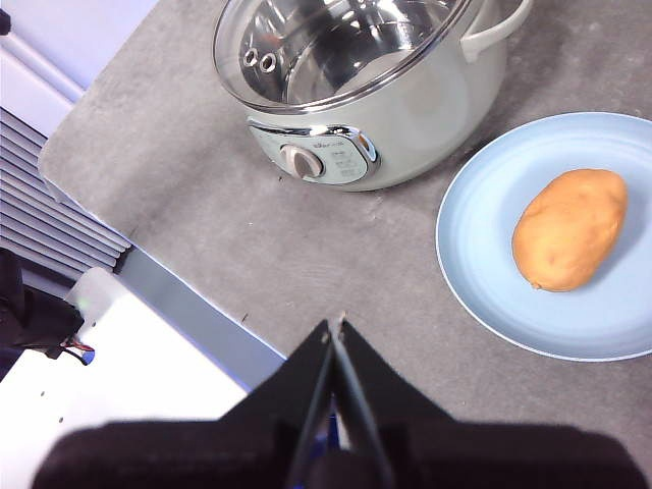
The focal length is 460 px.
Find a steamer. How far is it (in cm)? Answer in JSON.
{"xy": [408, 113], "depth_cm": 35.2}
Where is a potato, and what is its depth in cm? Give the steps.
Position in the image: (569, 229)
Endpoints: (530, 281), (612, 171)
Apparent size = sqrt((612 - 530)^2 + (281 - 171)^2) = 137 px
True size: about 9.4 cm
Depth = focal length * true size / apparent size = 460 * 9.4 / 137 = 31.6 cm
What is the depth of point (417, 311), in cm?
38.7
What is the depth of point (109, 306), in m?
0.552
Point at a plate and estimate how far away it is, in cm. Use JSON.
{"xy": [479, 276], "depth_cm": 37.1}
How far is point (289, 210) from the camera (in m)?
0.490
